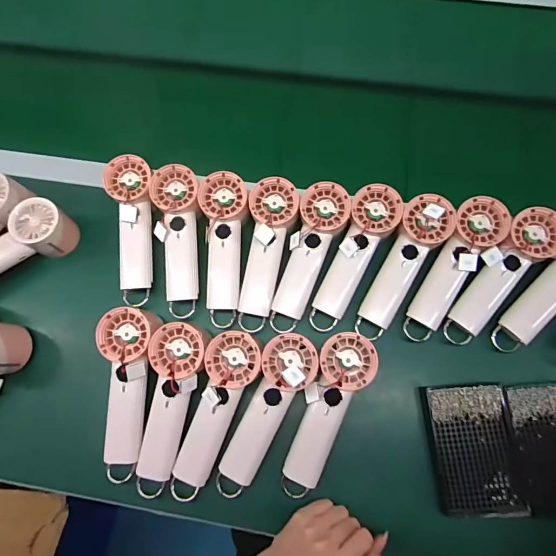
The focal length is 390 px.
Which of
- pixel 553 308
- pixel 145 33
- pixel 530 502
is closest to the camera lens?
pixel 530 502

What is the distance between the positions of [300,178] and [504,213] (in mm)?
392

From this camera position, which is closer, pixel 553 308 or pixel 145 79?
pixel 553 308

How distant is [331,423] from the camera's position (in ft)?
1.44

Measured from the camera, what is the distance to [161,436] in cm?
44.8

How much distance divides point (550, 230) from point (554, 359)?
0.16 meters

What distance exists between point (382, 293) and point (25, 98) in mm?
626

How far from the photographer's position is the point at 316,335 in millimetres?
493

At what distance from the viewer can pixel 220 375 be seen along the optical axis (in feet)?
1.46

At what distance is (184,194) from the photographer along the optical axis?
1.694 feet

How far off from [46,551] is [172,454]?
0.990 ft

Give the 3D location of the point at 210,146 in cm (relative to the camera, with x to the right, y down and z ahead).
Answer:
(-13.1, -25.4, 75.5)

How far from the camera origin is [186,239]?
51.2cm

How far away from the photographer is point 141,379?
457 mm

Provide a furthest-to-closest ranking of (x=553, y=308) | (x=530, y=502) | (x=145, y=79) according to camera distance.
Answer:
(x=145, y=79), (x=553, y=308), (x=530, y=502)

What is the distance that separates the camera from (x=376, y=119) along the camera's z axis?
69.0 centimetres

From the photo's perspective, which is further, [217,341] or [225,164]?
[225,164]

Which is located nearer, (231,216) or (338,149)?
(231,216)

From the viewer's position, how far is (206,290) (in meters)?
0.51

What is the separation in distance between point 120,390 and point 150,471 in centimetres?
9.7

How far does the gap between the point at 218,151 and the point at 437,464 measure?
24.72 inches

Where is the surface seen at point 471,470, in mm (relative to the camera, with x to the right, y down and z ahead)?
(217, 216, 438)

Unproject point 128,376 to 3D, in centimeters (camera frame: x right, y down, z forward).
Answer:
(-17.0, 11.2, 44.5)
